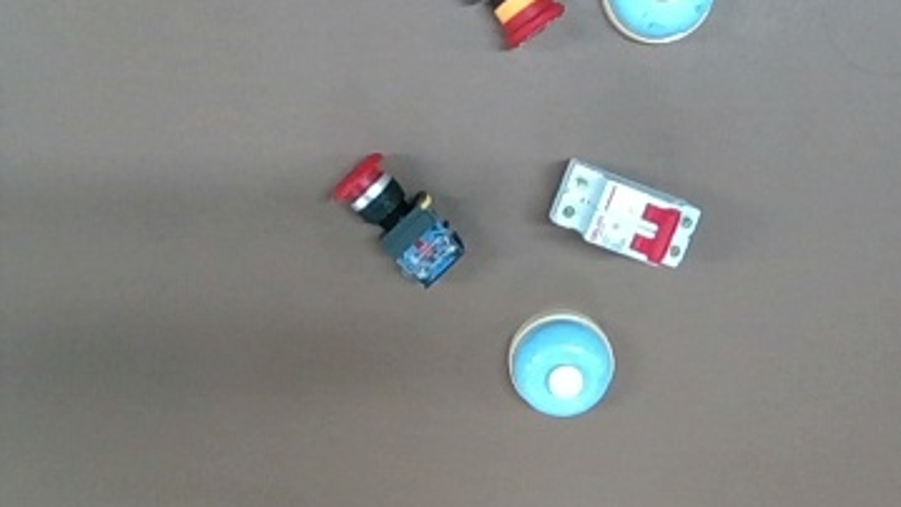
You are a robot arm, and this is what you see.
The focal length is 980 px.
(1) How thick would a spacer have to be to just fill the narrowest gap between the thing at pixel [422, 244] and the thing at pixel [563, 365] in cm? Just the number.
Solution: 6.1
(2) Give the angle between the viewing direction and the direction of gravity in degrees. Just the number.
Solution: 12
